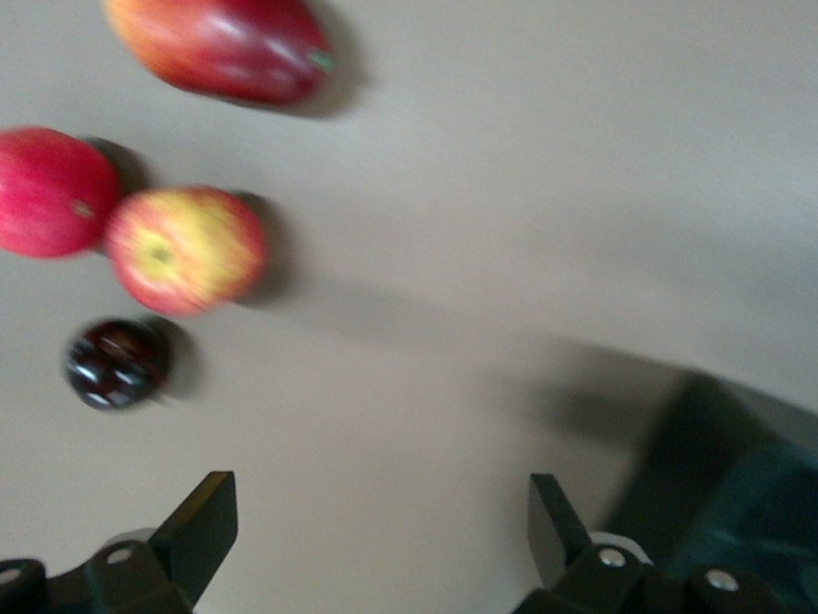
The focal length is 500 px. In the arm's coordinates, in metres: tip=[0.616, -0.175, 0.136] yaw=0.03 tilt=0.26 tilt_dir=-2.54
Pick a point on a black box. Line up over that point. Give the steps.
Black box: at (748, 475)
Spot straight below the gripper: (448, 362)
Error right in the image: about 0.127 m
Error up in the image: about -0.005 m
Image right, in the arm's axes = (cos(yaw), sin(yaw)) = (cos(0.03), sin(0.03)) = (1.000, 0.030)
Image up, in the arm's axes = (-sin(yaw), cos(yaw)) = (-0.030, 1.000)
Move = error right * image right + error up * image up = 0.127 * (1.000, 0.030) + (-0.005) * (-0.030, 1.000) = (0.127, -0.001) m
New position = tip + move = (0.616, -0.175) + (0.127, -0.001) = (0.743, -0.176) m
Length of the move = sqrt(0.127^2 + (-0.001)^2) = 0.127 m
Already lined up (within 0.02 m)? 0.127 >= 0.02, so no
